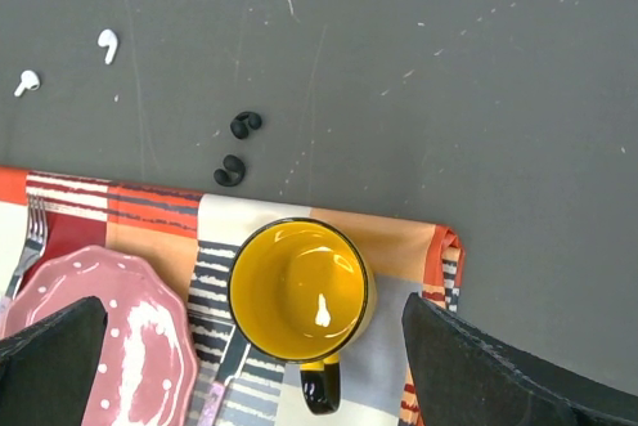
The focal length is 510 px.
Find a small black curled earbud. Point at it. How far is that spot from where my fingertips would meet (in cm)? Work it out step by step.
Where the fingertips would meet: at (253, 307), depth ≈ 14.9 cm
Small black curled earbud: at (230, 175), depth ≈ 42.5 cm
Ahead = object depth − fingertip depth = 42.5 − 14.9 = 27.6 cm
Right of the fingertips ≈ -2.6 cm
Down from the fingertips ≈ -7.3 cm
Distance = √(ahead² + right² + down²) = √(27.6² + (-2.6)² + (-7.3)²) = 28.7 cm
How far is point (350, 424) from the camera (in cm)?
36.5
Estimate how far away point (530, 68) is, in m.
0.368
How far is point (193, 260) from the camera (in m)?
0.421
